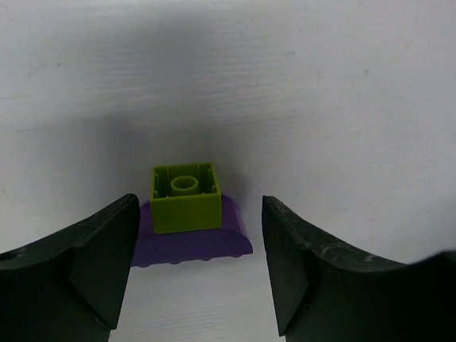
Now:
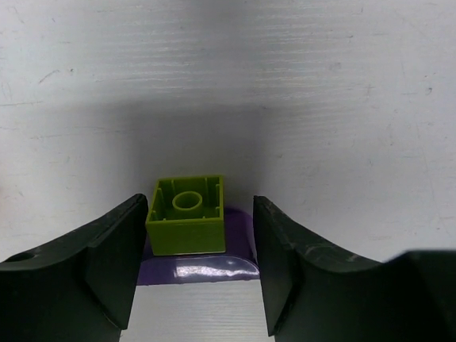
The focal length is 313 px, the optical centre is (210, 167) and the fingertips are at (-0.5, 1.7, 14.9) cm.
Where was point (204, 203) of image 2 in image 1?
[199, 185]
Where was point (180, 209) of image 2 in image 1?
[178, 189]
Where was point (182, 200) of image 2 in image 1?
[179, 182]
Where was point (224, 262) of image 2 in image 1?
[220, 236]
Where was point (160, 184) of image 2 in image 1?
[156, 171]
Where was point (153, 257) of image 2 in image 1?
[153, 236]
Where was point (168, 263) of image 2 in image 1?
[167, 241]
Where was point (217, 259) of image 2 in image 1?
[214, 234]
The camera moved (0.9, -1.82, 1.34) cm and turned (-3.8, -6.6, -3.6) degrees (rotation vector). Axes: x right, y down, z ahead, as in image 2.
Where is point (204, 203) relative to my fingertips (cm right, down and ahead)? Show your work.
Match in image 1: (199, 185)
Lens distortion: small
Without the rotation = (199, 185) rotated by (3.8, 6.6, 3.6) degrees = (235, 165)
Disparity in y = 165 − 203 = -38 px
Pixels from centre = 165 − 167 = -2 px
Depth = (focal length × move down − pixels from centre × move ahead) ÷ disparity = (313 × (-1.82) − (-2) × 1.34) ÷ (-38) = (-569.66 − (-2.68)) ÷ (-38) = -566.98 ÷ (-38) = 14.9 cm
Right of the camera = (x − centre x) × depth ÷ focal length = (204 − 210) × 14.9 ÷ 313 = -0.3 cm
Down from the camera = (y − centre y) × depth ÷ focal length = (203 − 167) × 14.9 ÷ 313 = 1.7 cm
Offset = (right, down, depth) − fingertips = (-0.3, 1.7, 14.9) − (-0.5, 1.7, 14.9) = (0.2, 0.0, 0.0) cm
If I closed now, would that point be between the fingertips? yes
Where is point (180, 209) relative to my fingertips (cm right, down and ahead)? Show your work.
Match in image 1: (178, 189)
Lens distortion: small
Without the rotation = (178, 189) rotated by (3.8, 6.6, 3.6) degrees = (214, 167)
Disparity in y = 167 − 209 = -42 px
Pixels from centre = 167 − 167 = 0 px
Depth = (focal length × move down − pixels from centre × move ahead) ÷ disparity = (313 × (-1.82) − 0 × 1.34) ÷ (-42) = (-569.66 − 0) ÷ (-42) = -569.66 ÷ (-42) = 13.6 cm
Right of the camera = (x − centre x) × depth ÷ focal length = (180 − 210) × 13.6 ÷ 313 = -1.3 cm
Down from the camera = (y − centre y) × depth ÷ focal length = (209 − 167) × 13.6 ÷ 313 = 1.8 cm
Offset = (right, down, depth) − fingertips = (-1.3, 1.8, 13.6) − (-0.5, 1.7, 14.9) = (-0.8, 0.1, -1.3) cm
If I closed now, would that point be between the fingertips? yes
